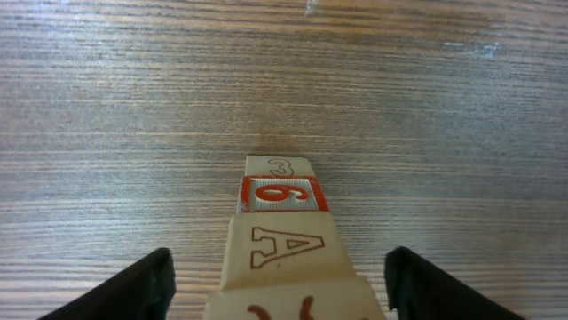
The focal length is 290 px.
> The tower near column 283, row 244 is less than 20 centimetres from camera, true? (yes/no)
yes
> whats closer to the camera the surface at column 77, row 250 or the red-faced cube near column 283, row 193
the red-faced cube near column 283, row 193
> Between the surface at column 293, row 267 and the surface at column 526, row 32, which is further from where the shot was taken?
the surface at column 526, row 32
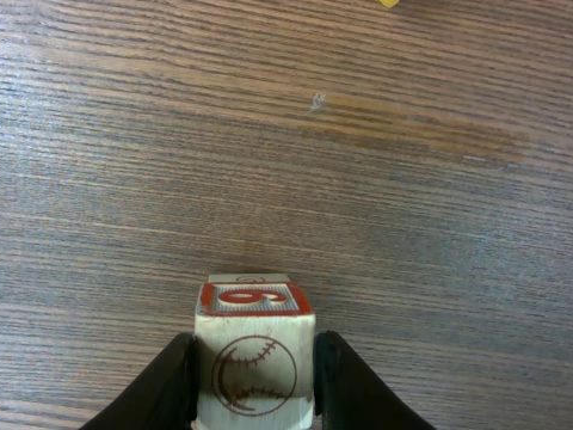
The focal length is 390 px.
> The surface at column 503, row 403 is less than 8 centimetres from camera, true? (yes/no)
no
> whats closer to the camera the red-topped block near column 253, row 367 or the surface at column 516, row 216
the red-topped block near column 253, row 367
